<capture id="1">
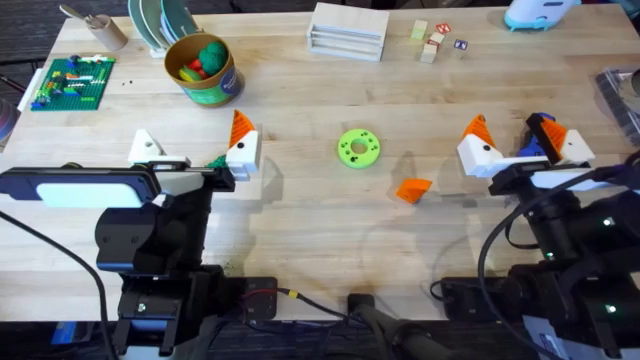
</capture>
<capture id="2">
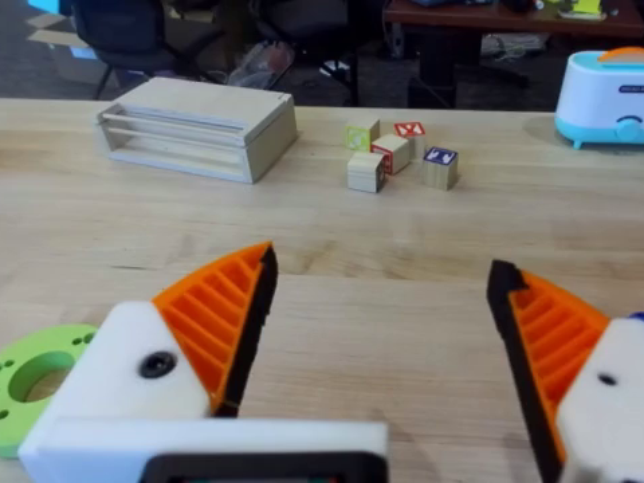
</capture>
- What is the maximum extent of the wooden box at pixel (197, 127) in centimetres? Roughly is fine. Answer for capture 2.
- 21 centimetres
